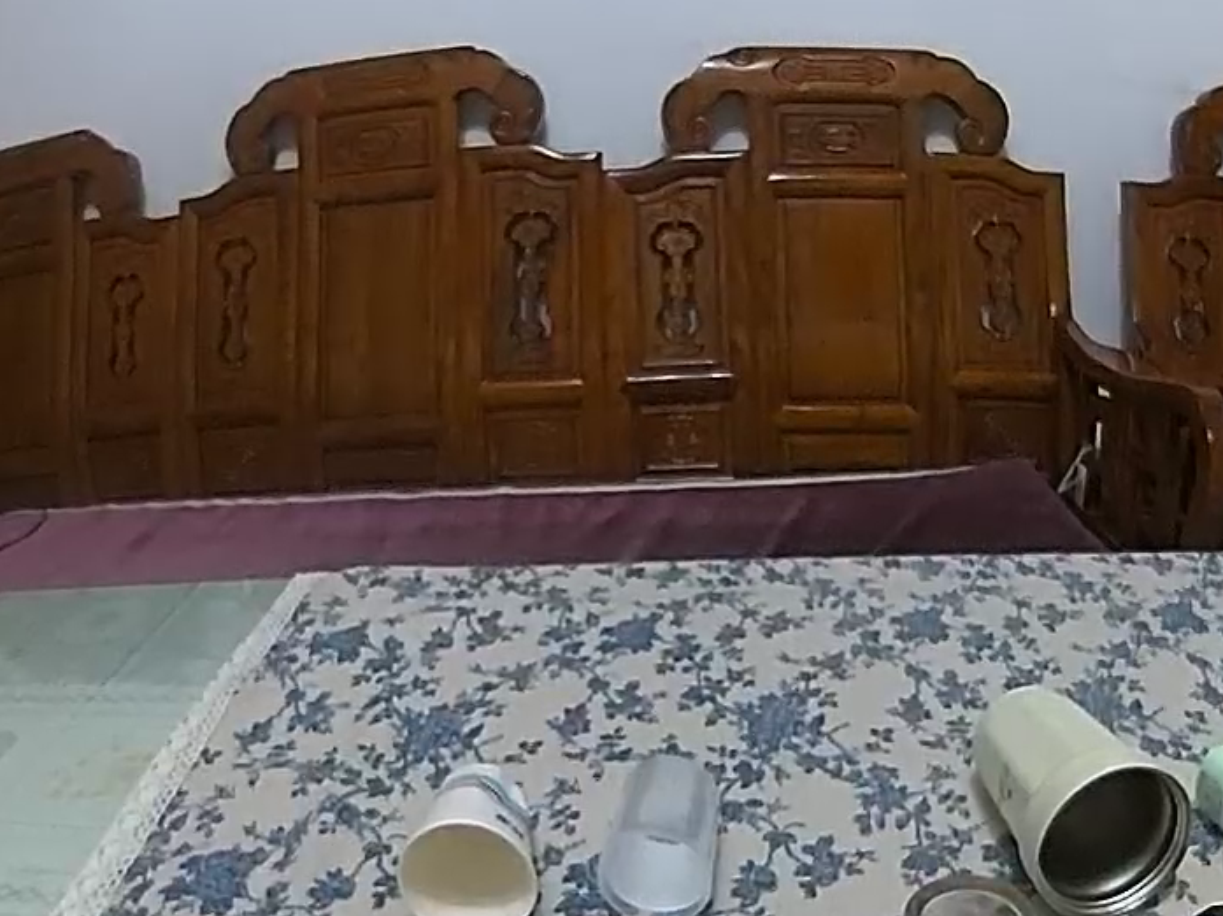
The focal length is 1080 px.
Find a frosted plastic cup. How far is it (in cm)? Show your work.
Location: (664, 837)
Edge pixels: (612, 829), (718, 842)
Size in the image = sqrt((718 - 612)**2 + (842 - 829)**2) = 107 px
Actual size ~ 5.6 cm
Distance from the camera = focal length * actual size / size in the image = 1080 * 5.6 / 107 = 56.5 cm
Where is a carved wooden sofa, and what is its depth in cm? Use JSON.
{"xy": [476, 337], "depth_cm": 157.5}
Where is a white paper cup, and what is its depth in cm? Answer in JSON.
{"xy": [476, 851], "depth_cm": 52.0}
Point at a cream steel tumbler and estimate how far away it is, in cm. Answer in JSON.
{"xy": [1076, 801], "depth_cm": 54.4}
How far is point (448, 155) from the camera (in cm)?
151.3
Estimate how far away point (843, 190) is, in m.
1.539
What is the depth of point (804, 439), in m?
1.607
